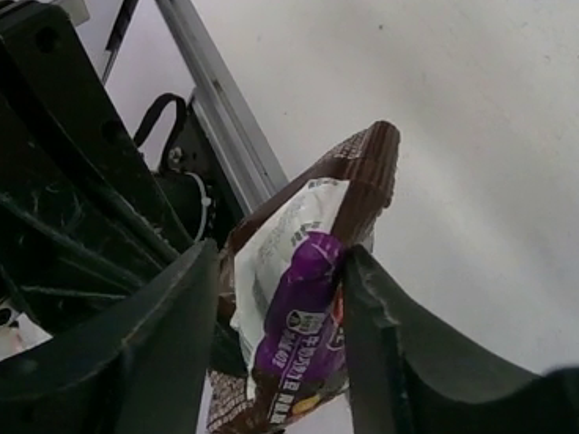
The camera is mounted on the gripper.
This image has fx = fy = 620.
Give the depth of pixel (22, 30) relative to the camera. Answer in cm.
17.4
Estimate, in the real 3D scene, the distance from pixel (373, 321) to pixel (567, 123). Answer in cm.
23.6
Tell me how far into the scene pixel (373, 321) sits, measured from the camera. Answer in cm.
9.6
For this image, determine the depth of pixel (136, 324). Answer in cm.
9.4
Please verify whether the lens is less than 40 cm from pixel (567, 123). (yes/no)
Yes.
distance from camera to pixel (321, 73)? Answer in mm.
442
